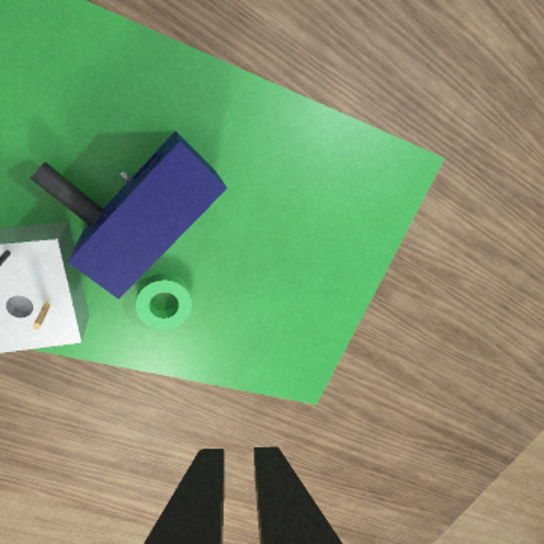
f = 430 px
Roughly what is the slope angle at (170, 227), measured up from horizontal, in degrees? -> About 0°
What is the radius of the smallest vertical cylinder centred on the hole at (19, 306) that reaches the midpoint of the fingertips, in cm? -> About 18 cm
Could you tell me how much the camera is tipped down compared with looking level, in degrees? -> About 62°
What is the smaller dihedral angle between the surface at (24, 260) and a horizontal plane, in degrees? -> About 0°
